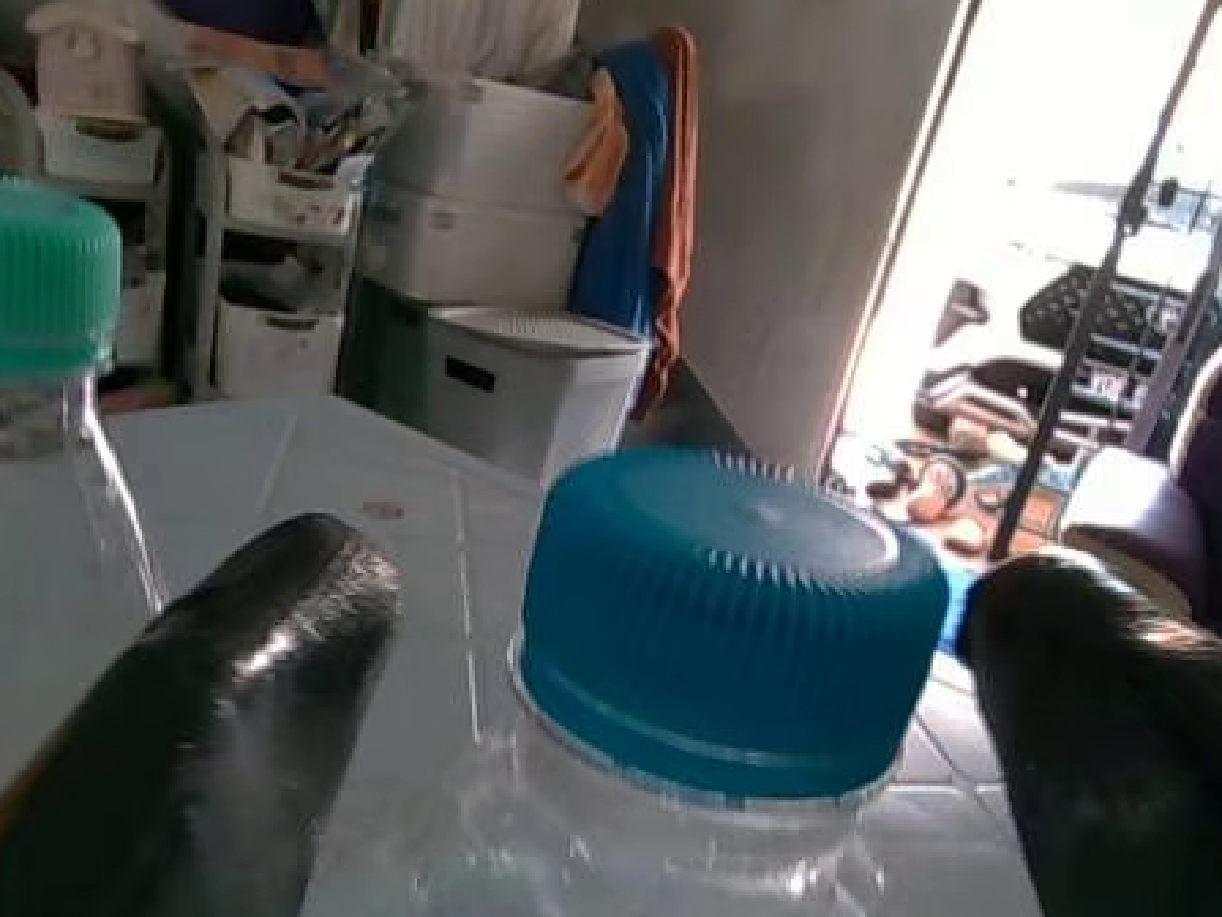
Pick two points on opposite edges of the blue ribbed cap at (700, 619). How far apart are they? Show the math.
True size ≈ 3.1 cm
Endpoints: (529, 569), (919, 684)
Apparent size = √((919 - 529)² + (684 - 569)²) = 407 px
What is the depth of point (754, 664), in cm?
7.6
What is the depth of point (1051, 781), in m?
0.081
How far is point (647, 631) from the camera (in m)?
0.079
